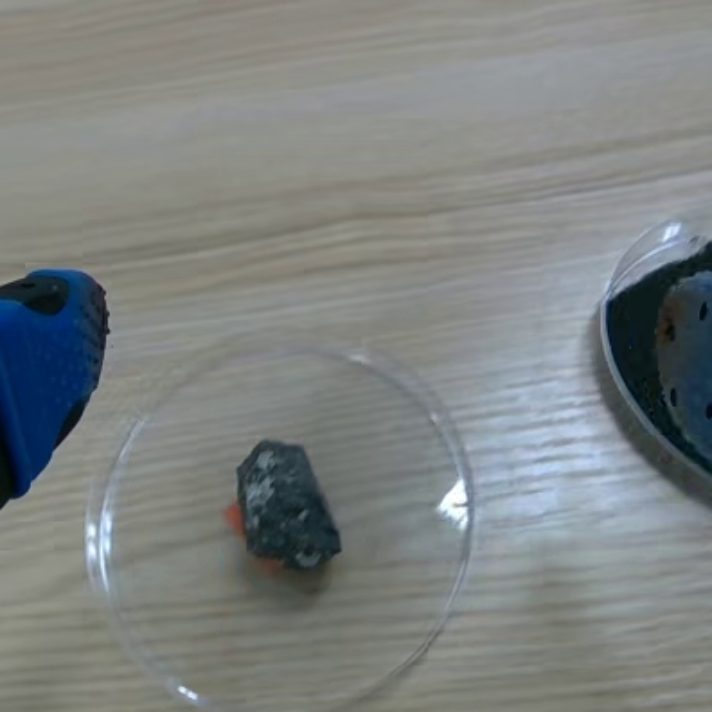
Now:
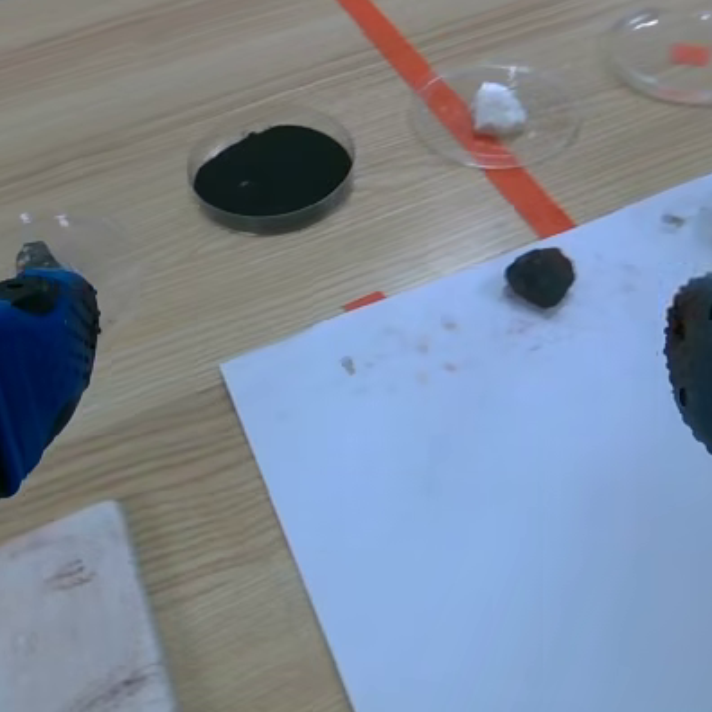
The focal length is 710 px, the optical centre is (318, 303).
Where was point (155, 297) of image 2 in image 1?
[504, 633]
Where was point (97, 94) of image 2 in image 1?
[401, 90]
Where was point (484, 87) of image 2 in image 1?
out of view
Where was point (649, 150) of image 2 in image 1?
out of view
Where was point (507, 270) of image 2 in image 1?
out of view
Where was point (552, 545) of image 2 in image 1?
out of view
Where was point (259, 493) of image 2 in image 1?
out of view
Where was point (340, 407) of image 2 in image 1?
out of view
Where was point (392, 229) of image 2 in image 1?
out of view
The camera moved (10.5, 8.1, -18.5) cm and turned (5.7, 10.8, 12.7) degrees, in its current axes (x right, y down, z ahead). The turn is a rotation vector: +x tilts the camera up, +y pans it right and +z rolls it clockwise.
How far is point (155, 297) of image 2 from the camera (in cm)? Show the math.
Match in image 1: (504, 633)
Lens distortion: small
Without the rotation = (504, 633) rotated by (-5.7, -10.8, -12.7) degrees = (448, 671)
Parallax in y = 671 − 297 = 374 px
Pixels from centre = 671 − 303 = 368 px
Depth = (focal length × move down − pixels from centre × move ahead) / parallax = (710 × 8.1 − 368 × (-18.5)) / 374 = (5751 − (-6808)) / 374 = 12559 / 374 = 33.6 cm
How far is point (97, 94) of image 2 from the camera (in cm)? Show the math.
Match in image 1: (401, 90)
Lens distortion: small
Without the rotation = (401, 90) rotated by (-5.7, -10.8, -12.7) degrees = (227, 166)
Parallax in x = 227 − 97 = 130 px
Pixels from centre = 227 − 318 = -91 px
Depth = (focal length × move right − pixels from centre × move ahead) / parallax = (710 × 10.5 − (-91) × (-18.5)) / 130 = (7455 − 1683.5) / 130 = 5771.5 / 130 = 44.4 cm
